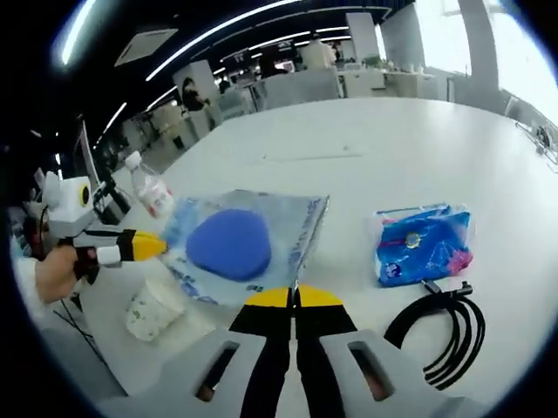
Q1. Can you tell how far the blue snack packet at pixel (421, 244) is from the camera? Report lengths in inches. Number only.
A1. 6.6

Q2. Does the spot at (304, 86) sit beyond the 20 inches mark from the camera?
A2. yep

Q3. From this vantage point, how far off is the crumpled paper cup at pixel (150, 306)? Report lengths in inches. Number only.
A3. 5.6

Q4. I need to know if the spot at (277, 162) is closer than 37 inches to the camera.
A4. yep

